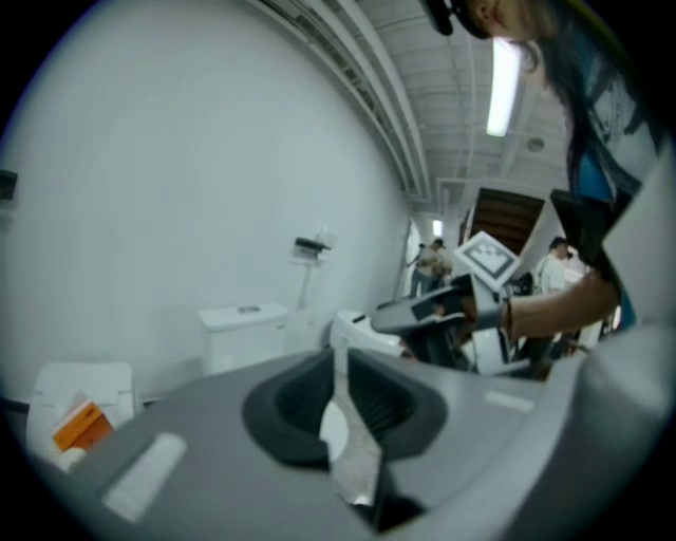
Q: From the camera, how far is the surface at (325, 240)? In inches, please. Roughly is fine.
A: Somewhere near 45 inches.
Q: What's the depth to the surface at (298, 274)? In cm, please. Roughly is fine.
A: About 113 centimeters.
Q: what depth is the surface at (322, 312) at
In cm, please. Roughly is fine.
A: Approximately 145 centimeters.
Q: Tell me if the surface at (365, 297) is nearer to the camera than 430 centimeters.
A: yes
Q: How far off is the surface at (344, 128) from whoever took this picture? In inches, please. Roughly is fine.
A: The camera is 45 inches from the surface at (344, 128).
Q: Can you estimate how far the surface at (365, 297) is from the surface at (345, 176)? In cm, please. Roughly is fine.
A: About 153 centimeters apart.
